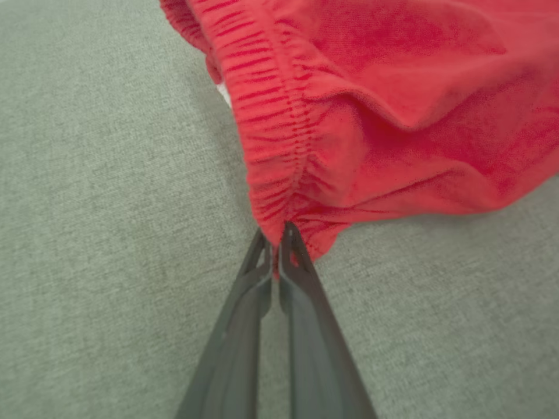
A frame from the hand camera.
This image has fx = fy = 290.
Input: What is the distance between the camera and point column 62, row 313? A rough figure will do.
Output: 10 cm
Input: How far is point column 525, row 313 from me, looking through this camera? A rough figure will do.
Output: 10 cm
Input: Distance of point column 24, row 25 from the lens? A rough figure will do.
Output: 18 cm
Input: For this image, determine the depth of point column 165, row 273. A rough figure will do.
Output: 10 cm
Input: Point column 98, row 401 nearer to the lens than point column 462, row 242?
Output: yes
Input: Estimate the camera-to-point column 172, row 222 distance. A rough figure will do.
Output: 11 cm
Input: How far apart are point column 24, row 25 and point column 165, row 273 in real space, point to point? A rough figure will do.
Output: 22 cm
